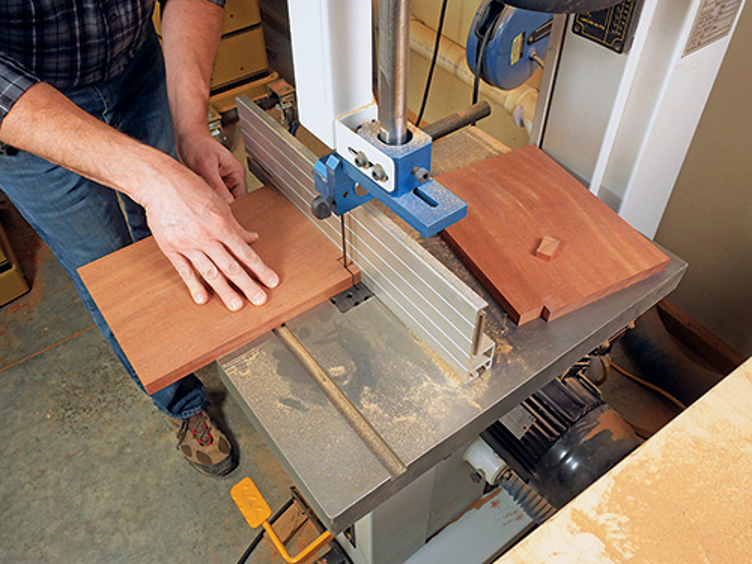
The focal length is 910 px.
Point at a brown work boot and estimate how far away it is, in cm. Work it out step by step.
Location: (205, 445)
Edge pixels: (172, 417), (229, 473)
Size in the image = sqrt((229 - 172)^2 + (473 - 417)^2) = 80 px
True size: about 14.5 cm
Distance from the camera = focal length * true size / size in the image = 910 * 14.5 / 80 = 164.9 cm
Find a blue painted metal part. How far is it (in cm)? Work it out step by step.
Location: (408, 188)
Edge pixels: (315, 166), (466, 205)
Size in the image = sqrt((466 - 315)^2 + (205 - 166)^2) = 156 px
True size: about 15.9 cm
Distance from the camera = focal length * true size / size in the image = 910 * 15.9 / 156 = 92.8 cm
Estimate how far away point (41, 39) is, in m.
1.18
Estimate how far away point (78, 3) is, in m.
1.20
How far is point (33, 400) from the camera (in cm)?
178.9
